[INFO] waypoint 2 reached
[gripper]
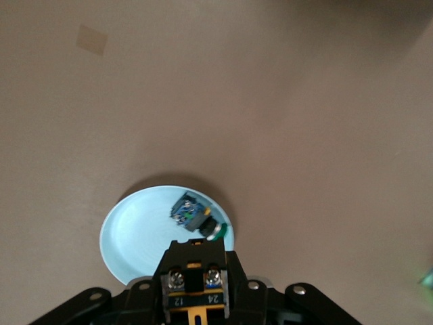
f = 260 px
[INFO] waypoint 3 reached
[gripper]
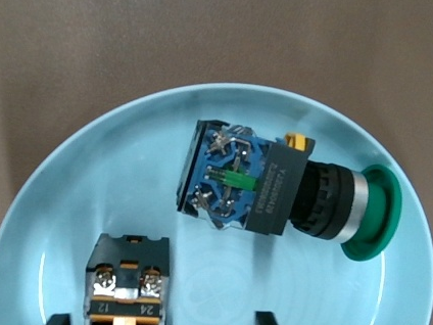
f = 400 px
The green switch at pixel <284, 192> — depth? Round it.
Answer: 14cm
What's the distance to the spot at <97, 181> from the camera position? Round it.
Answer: 16cm
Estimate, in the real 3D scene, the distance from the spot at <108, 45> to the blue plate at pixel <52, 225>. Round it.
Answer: 8cm
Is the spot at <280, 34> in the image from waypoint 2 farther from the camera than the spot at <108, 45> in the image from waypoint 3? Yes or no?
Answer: Yes
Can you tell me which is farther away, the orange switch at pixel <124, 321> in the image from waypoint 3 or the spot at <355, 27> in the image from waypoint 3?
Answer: The spot at <355, 27> in the image from waypoint 3
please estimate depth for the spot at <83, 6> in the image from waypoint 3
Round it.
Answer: 15cm
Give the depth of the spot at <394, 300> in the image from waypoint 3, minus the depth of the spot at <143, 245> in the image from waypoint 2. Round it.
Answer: -20cm
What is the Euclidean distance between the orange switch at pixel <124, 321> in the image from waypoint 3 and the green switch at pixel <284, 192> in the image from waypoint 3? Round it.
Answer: 7cm
